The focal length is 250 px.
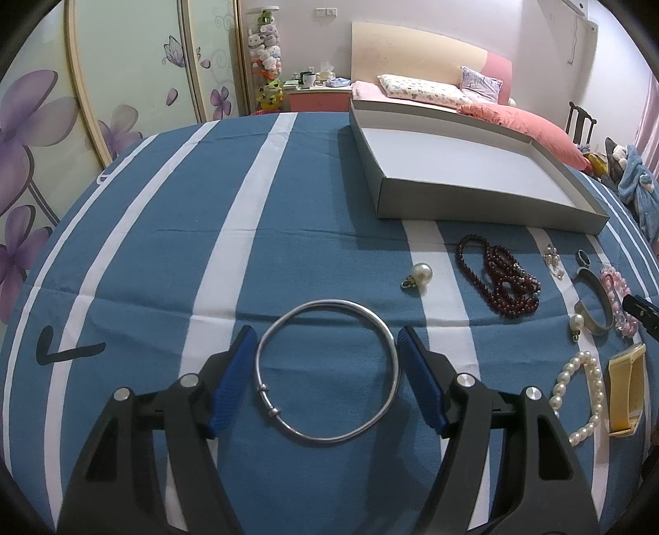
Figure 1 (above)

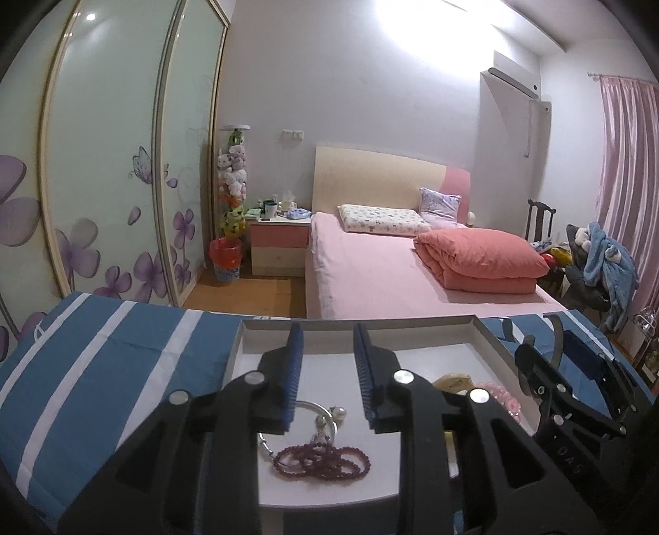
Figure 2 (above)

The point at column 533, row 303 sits 100.6 cm from the camera.
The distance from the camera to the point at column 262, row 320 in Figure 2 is 28.1 cm.
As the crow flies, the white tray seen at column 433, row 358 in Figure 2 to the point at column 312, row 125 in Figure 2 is 199.1 cm.
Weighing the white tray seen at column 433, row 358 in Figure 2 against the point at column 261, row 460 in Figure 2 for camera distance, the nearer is the point at column 261, row 460 in Figure 2.
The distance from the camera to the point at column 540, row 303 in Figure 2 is 101.0 cm.
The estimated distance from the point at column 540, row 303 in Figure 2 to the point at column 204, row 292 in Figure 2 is 213.0 cm.
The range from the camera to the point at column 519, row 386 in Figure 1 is 9.9 cm.
